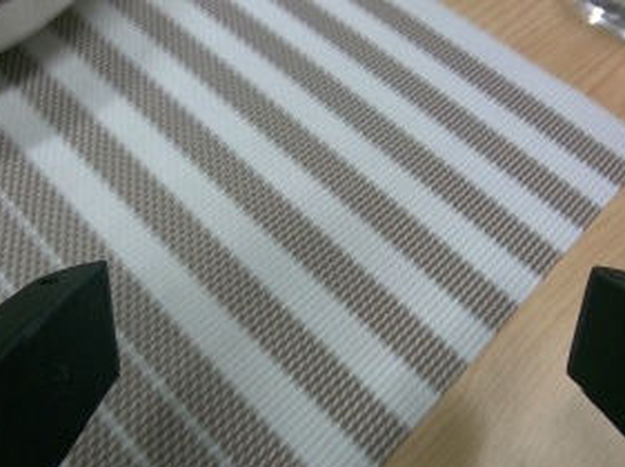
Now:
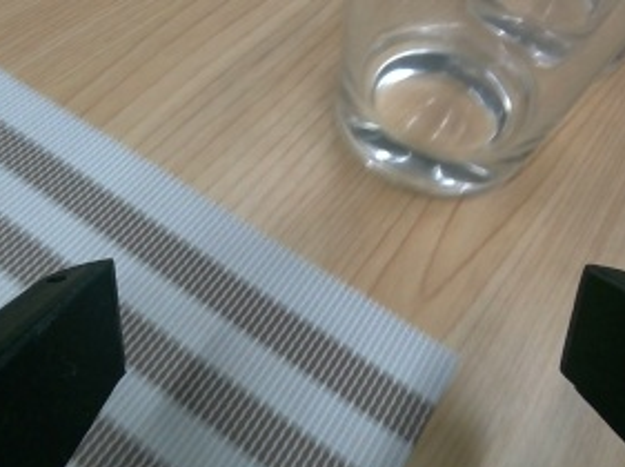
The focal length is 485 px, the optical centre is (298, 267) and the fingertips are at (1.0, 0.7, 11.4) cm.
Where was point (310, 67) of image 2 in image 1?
out of view
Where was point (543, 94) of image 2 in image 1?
out of view
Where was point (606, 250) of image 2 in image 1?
out of view
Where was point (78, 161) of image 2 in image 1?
out of view
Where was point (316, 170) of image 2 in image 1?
[544, 15]
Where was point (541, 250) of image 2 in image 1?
out of view
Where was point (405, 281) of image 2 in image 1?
[615, 93]
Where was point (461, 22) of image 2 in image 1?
out of view
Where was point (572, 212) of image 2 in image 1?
out of view
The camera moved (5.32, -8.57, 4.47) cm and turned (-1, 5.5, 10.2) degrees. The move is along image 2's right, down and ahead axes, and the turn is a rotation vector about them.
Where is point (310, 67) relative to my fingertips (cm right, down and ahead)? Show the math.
Same point in image 1: out of view, so can't triangulate
Depth by eye ≈ 16.8 cm
Right of the camera = (x - centre x) · depth / focal length = (310 - 298) · 16.8 / 485 = 0.4 cm
Down from the camera = (y - centre y) · depth / focal length = (67 - 267) · 16.8 / 485 = -6.9 cm
From the fingertips = (right, down, depth) - fingertips = (0.4, -6.9, 16.8) - (1.0, 0.7, 11.4) = (-0.6, -7.6, 5.4) cm
Between the fingers? no
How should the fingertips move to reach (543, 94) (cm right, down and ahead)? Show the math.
Same point in image 1: out of view, so can't triangulate
Depth by eye ≈ 16.2 cm
Right of the camera = (x - centre x) · depth / focal length = (543 - 298) · 16.2 / 485 = 8.2 cm
Down from the camera = (y - centre y) · depth / focal length = (94 - 267) · 16.2 / 485 = -5.8 cm
From the fingertips = (right, down, depth) - fingertips = (8.2, -5.8, 16.2) - (1.0, 0.7, 11.4) = (7.2, -6.5, 4.8) cm
Between the fingers? no
